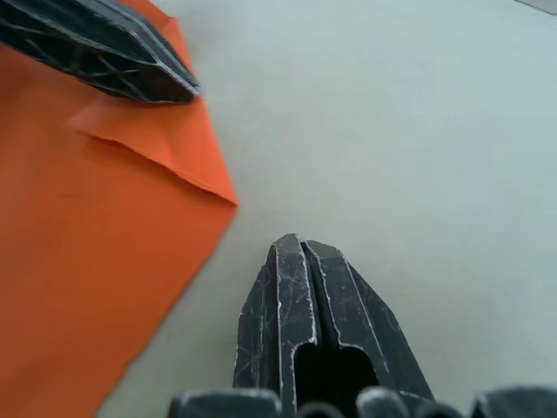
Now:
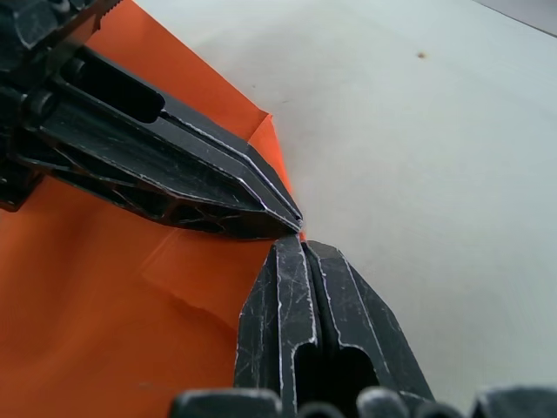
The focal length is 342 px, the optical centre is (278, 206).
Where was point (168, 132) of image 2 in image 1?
out of view
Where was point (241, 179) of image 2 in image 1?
[134, 33]
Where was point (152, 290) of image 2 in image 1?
[76, 142]
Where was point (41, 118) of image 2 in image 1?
out of view
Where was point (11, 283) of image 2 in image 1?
out of view
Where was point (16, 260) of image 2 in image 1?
out of view
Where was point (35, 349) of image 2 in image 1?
out of view
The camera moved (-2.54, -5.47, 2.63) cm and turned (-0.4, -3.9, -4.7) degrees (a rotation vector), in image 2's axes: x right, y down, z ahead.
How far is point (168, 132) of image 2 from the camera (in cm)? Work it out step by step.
In image 1: out of view, so can't triangulate
Depth by eye ≈ 8.4 cm
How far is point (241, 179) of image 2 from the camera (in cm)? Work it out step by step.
In image 1: (134, 33)
Lens distortion: small
Without the rotation = (134, 33) rotated by (0.4, 3.9, 4.7) degrees = (174, 24)
Disparity in y = 24 − 179 = -155 px
Pixels from centre = 24 − 206 = -182 px
Depth = (focal length × move down − pixels from centre × move ahead) / disparity = (342 × (-5.47) − (-182) × 2.63) / (-155) = (-1870.74 − (-478.66)) / (-155) = -1392.08 / (-155) = 9.0 cm
